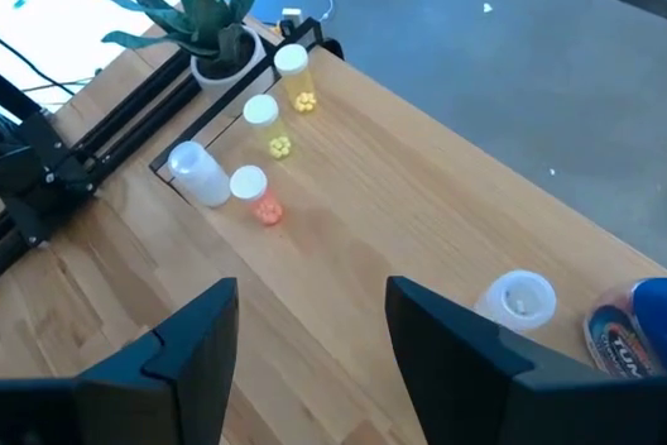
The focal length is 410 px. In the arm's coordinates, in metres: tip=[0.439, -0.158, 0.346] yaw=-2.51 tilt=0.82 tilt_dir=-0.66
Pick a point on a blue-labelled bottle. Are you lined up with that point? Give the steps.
Blue-labelled bottle: pixel (632, 330)
Spot straight below the gripper: (376, 362)
Gap right in the image ≈ 0.131 m
Gap up in the image ≈ 0.007 m
Image right, in the arm's axes = (cos(yaw), sin(yaw)) = (cos(-2.51), sin(-2.51)) = (-0.807, -0.590)
Image up, in the arm's axes = (-sin(yaw), cos(yaw)) = (0.590, -0.807)
Move = gap right × image right + gap up × image up = 0.131 × (-0.807, -0.590) + 0.007 × (0.590, -0.807) = (-0.102, -0.083) m
New position = tip + move = (0.439, -0.158) + (-0.102, -0.083) = (0.337, -0.241) m
Length of the move = √((-0.102)² + (-0.083)²) = 0.132 m
Lined up (within 0.02 m)? 0.132 ≥ 0.02, so no
